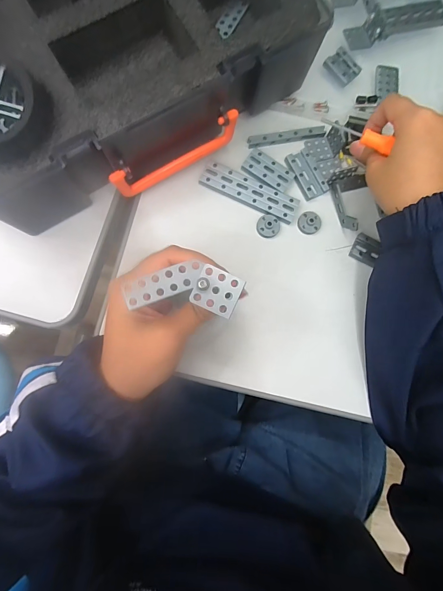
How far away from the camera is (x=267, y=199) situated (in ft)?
0.958

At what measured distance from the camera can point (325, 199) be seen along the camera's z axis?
302mm

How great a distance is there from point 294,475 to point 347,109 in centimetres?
43.3

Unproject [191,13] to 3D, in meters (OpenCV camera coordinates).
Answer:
(-0.022, -0.210, 0.231)

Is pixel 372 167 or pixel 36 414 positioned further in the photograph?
pixel 372 167

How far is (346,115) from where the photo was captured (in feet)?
1.018

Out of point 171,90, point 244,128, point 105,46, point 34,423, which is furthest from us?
point 244,128

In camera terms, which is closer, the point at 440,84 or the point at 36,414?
the point at 36,414

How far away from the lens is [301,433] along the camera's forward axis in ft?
1.397

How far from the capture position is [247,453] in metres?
0.394

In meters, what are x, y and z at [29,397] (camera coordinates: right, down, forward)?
(-0.127, 0.067, 0.204)

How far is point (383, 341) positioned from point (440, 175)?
131 mm

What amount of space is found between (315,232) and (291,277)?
0.165ft

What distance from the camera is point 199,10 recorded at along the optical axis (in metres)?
0.233

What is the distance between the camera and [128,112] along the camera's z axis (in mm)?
223

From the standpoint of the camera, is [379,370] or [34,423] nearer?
[34,423]

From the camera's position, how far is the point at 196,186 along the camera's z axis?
290 mm

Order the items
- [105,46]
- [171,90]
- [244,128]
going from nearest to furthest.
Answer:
[171,90] < [105,46] < [244,128]

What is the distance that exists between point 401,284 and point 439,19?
0.308 m

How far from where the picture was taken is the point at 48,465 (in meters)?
0.206

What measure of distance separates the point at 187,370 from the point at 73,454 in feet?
0.328

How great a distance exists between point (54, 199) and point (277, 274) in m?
0.198

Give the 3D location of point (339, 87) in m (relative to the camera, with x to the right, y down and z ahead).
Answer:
(0.122, -0.214, 0.318)
